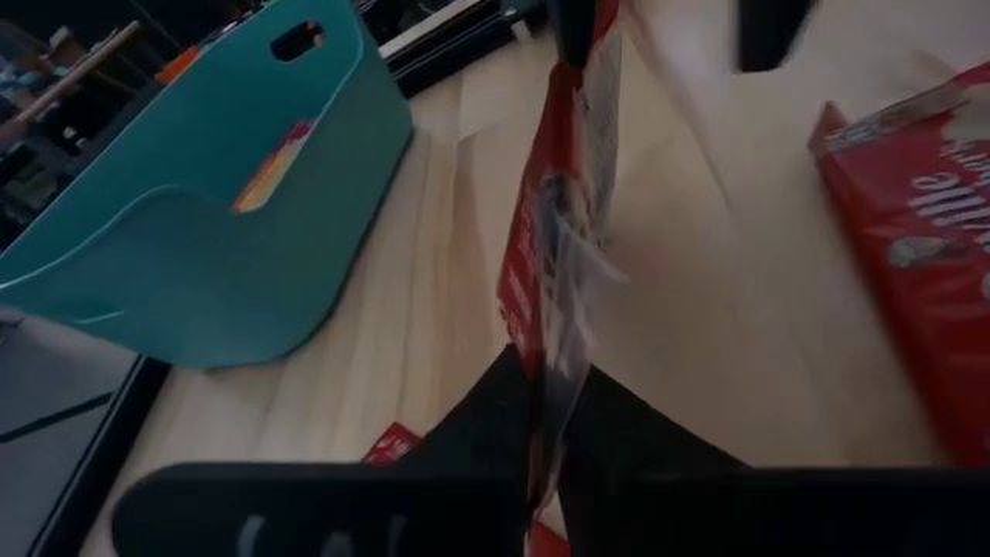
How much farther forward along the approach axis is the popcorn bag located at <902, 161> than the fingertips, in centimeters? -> Estimated 7.0 cm.
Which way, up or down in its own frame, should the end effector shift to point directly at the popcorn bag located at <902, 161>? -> The gripper should go up.
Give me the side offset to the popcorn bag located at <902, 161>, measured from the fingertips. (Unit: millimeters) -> About 122 mm to the right.
